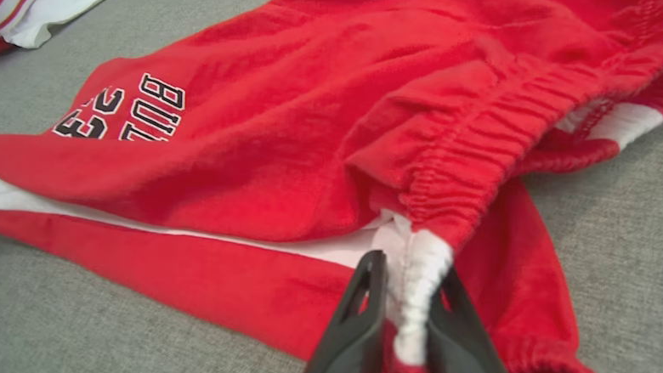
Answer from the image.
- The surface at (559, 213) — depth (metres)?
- 0.120 metres
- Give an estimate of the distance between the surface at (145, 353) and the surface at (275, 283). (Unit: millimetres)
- 53 millimetres
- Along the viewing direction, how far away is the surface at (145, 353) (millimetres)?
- 149 millimetres
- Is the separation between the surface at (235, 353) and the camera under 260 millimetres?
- yes
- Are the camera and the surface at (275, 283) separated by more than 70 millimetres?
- yes
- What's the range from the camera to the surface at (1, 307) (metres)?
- 0.195 metres
